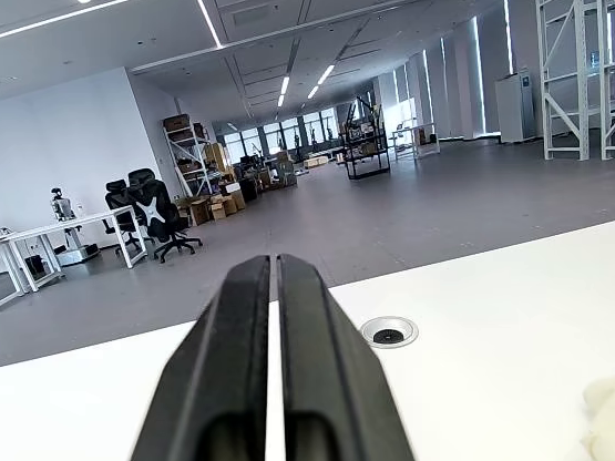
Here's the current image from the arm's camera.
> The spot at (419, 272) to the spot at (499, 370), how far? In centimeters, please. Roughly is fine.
~25 cm
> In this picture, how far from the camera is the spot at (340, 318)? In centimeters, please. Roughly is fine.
~7 cm
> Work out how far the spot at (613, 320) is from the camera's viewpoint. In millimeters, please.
~333 mm
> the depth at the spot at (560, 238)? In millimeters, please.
~554 mm
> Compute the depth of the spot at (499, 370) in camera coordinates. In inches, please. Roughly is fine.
~12 in
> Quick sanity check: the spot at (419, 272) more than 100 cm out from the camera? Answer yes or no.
No
